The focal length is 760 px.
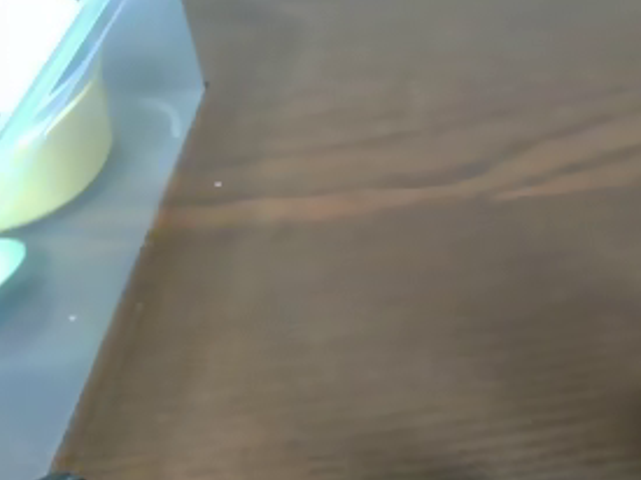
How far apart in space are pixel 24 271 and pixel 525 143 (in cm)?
22.1

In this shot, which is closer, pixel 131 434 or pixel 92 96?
pixel 131 434

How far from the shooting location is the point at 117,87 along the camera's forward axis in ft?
1.20

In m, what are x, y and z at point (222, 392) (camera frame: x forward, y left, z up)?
(0.275, 0.033, -0.054)

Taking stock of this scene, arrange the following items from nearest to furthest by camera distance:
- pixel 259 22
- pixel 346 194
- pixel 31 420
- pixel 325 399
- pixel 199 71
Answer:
pixel 325 399
pixel 31 420
pixel 346 194
pixel 199 71
pixel 259 22

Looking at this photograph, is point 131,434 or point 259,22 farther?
point 259,22

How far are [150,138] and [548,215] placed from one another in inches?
7.71

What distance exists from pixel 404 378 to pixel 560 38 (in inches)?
8.72

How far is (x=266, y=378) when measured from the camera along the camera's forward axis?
0.28m

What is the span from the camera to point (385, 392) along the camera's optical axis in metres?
0.26

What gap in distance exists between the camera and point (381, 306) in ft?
0.94

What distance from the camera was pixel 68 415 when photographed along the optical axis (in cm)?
28.2

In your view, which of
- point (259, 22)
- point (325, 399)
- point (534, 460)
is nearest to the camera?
point (534, 460)

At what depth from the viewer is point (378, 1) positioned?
1.462 ft

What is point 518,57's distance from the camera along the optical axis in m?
0.38

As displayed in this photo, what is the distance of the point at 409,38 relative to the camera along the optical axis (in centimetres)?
41.2

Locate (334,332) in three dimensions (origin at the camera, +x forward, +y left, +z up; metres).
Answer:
(0.282, -0.006, -0.034)

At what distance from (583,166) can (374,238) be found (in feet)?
0.32

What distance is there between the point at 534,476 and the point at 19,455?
174 mm

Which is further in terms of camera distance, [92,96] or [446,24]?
[446,24]

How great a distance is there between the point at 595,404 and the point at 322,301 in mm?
109

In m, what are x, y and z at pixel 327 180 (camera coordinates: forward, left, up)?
(0.343, -0.004, 0.026)

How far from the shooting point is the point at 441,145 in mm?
344
